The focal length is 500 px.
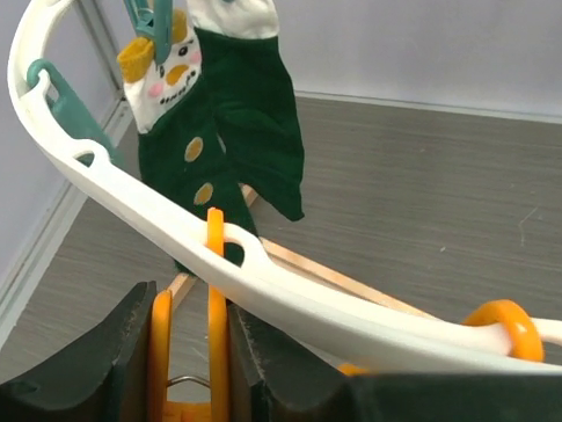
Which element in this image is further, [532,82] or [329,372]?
[532,82]

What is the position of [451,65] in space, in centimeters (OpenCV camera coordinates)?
(20.8, -18.1, 67.8)

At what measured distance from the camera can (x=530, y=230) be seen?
60.2cm

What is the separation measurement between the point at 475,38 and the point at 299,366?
25.31 inches

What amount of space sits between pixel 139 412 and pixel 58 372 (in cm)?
3.2

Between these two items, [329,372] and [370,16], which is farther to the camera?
[370,16]

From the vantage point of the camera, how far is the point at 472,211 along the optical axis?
62.1 centimetres

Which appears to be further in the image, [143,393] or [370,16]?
[370,16]

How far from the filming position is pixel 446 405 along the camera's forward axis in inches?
1.35

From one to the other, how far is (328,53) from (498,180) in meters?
0.269

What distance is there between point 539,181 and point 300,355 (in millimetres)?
621

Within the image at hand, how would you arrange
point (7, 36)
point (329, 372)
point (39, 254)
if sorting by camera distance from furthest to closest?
point (39, 254) > point (7, 36) > point (329, 372)

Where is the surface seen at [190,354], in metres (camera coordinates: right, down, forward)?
(-0.101, 0.159, 0.543)

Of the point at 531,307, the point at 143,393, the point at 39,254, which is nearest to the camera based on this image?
the point at 143,393

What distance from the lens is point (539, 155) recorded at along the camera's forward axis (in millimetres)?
659

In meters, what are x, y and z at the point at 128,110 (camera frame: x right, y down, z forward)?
(-0.248, -0.163, 0.791)

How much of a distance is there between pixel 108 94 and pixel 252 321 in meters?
0.794

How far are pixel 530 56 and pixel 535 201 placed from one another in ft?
0.558

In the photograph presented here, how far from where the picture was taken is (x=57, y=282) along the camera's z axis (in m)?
0.609

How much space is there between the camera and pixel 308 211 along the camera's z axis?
63.9 cm

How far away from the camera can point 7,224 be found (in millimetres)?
648

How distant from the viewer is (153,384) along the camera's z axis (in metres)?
0.106

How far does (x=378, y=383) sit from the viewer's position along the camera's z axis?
0.036m
